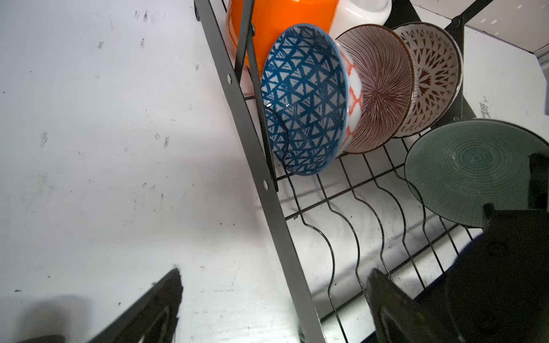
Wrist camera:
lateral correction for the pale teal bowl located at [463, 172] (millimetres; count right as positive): 210
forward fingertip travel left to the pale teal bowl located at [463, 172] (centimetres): 12.1
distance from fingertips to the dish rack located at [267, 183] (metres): 0.068
